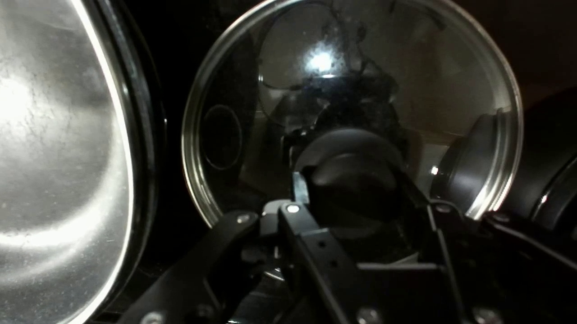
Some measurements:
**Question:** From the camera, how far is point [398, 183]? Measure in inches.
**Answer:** 6.2

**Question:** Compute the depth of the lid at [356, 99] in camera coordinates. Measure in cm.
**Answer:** 18.4

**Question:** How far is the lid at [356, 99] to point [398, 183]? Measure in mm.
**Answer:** 55

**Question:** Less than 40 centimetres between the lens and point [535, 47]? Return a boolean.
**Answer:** True

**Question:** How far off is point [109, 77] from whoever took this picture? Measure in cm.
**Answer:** 10.7

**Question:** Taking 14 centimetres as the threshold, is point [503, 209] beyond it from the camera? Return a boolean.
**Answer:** True

